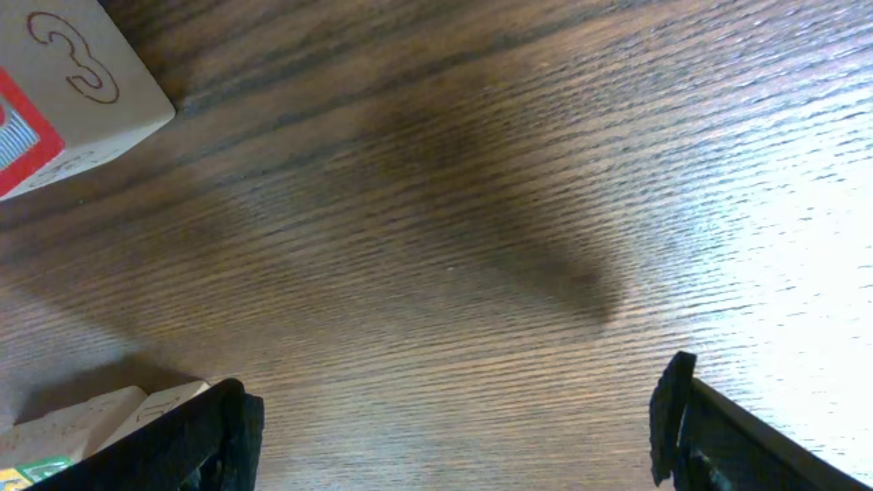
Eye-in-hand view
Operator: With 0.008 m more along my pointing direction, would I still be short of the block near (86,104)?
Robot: Yes.
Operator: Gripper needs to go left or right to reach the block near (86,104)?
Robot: left
